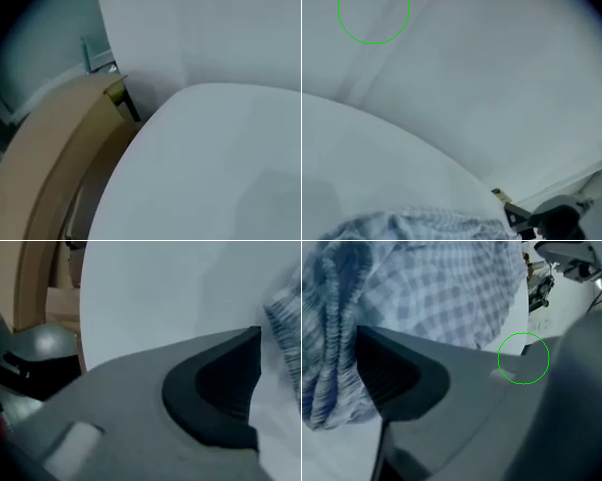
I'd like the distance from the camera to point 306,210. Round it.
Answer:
approximately 14 cm
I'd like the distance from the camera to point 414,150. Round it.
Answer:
approximately 22 cm
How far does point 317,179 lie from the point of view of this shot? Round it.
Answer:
approximately 15 cm
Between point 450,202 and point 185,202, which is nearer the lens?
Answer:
point 185,202
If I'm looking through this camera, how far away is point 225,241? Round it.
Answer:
approximately 11 cm
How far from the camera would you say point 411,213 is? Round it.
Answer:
approximately 13 cm
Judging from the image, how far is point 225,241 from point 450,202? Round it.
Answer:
approximately 32 cm
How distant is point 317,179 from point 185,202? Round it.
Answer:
approximately 11 cm
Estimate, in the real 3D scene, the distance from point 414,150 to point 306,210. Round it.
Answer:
approximately 24 cm
